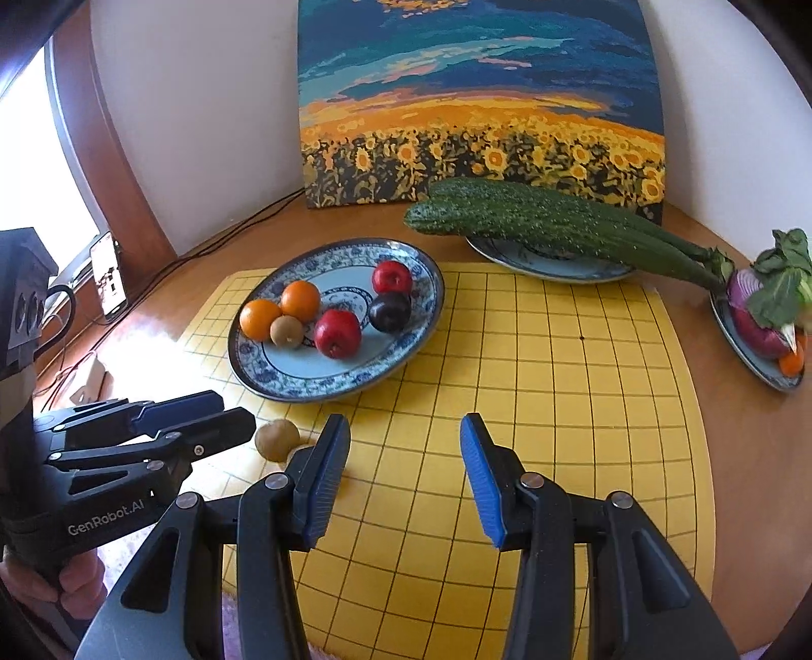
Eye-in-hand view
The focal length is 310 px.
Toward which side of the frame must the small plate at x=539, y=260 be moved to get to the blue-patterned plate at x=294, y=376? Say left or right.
Left

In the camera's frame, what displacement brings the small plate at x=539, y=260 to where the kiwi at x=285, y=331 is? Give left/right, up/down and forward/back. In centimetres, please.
Left by 19.7 centimeters; down by 6.2 centimeters; back by 3.5 centimeters

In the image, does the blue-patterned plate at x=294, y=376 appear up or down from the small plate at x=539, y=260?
Down

